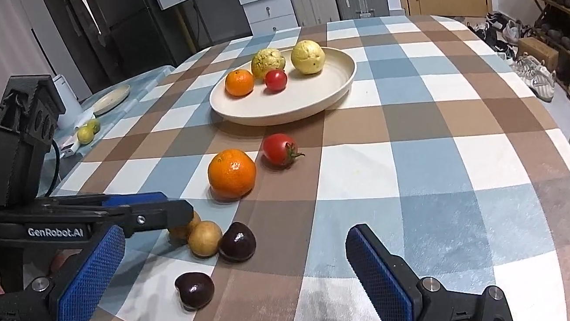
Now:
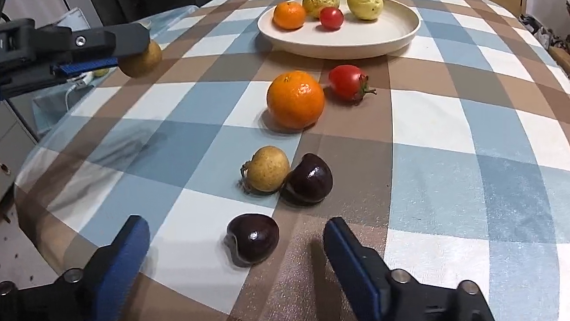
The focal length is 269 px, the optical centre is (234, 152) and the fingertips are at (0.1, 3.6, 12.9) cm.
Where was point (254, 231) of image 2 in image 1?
[194, 285]
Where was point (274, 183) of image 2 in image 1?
[207, 250]
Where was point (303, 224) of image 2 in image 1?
[234, 276]
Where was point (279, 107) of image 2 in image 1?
[215, 184]
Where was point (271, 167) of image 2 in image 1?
[203, 238]
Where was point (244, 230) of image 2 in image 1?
[186, 284]
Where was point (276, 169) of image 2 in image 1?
[207, 239]
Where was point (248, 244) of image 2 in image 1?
[190, 295]
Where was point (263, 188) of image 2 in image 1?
[201, 254]
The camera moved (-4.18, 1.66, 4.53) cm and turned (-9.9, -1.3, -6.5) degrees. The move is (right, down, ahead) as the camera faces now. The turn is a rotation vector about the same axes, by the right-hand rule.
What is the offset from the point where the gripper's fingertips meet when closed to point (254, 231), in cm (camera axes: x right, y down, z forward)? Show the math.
Match in image 1: (194, 285)
Lens distortion: too large to triangulate
Depth by eye ≈ 12.3 cm
Right of the camera ≈ 0.9 cm
Down from the camera ≈ 3.8 cm
Offset = (right, down, depth) - fingertips = (0.9, 3.8, 12.3) - (0.1, 3.6, 12.9) = (0.8, 0.2, -0.6) cm
Is that point where the fingertips would close? yes
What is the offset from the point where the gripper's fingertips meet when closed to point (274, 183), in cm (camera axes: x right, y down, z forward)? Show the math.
Match in image 1: (207, 250)
Lens distortion: small
With the camera's turn undone = (207, 250) rotated by (9.9, 1.3, 6.5) degrees = (206, 197)
Shift in x = 206 - 274 = -68 px
Pixels from centre = 206 - 234 = -28 px
Depth = (focal length · move right - pixels from centre · move ahead) / shift = (269 · (-4.18) - (-28) · 4.53) / (-68) = (-1124.42 - (-126.84)) / (-68) = -997.58 / (-68) = 14.7 cm
Right of the camera = (x - centre x) · depth / focal length = (274 - 234) · 14.7 / 269 = 2.2 cm
Down from the camera = (y - centre y) · depth / focal length = (183 - 152) · 14.7 / 269 = 1.7 cm
Offset = (right, down, depth) - fingertips = (2.2, 1.7, 14.7) - (0.1, 3.6, 12.9) = (2.1, -1.9, 1.8) cm
Is that point where the fingertips would close? no
